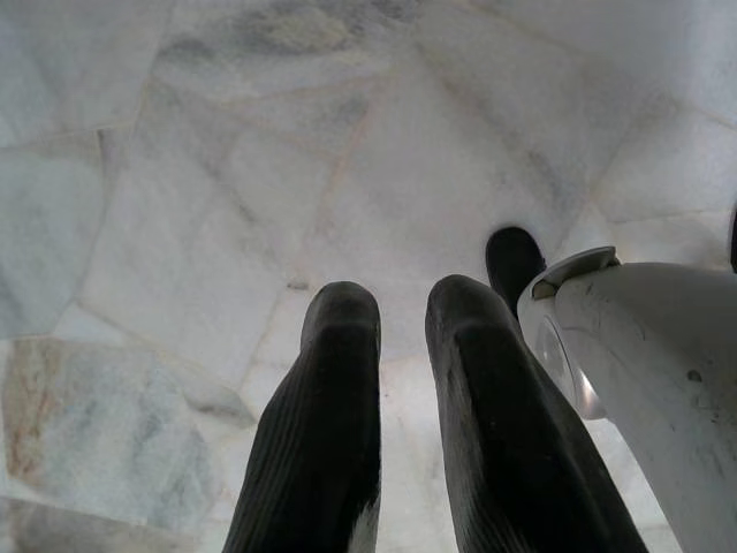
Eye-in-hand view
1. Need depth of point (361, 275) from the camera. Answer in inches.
27 inches
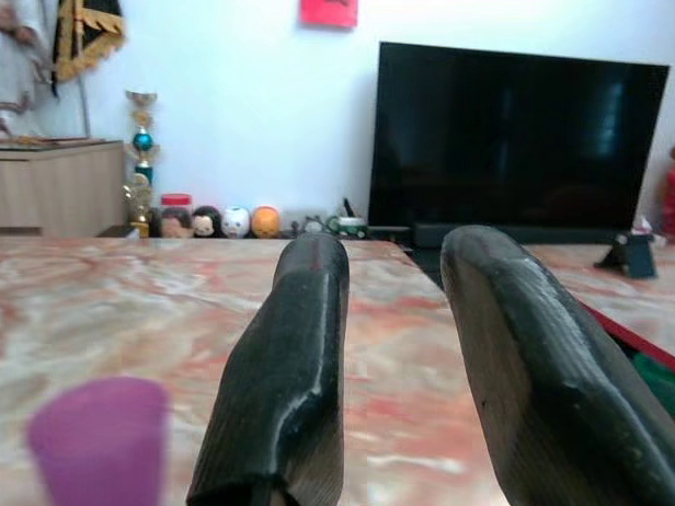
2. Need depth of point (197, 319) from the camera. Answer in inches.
23 inches
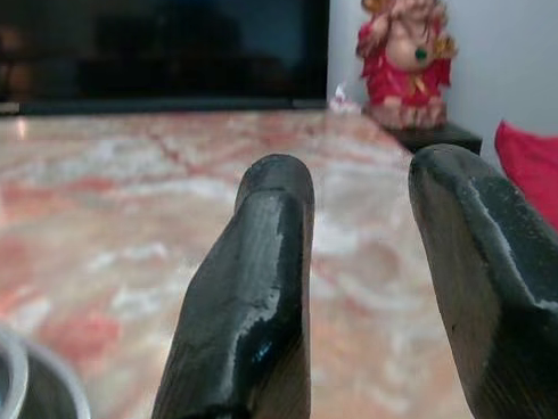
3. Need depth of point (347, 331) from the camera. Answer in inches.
12 inches
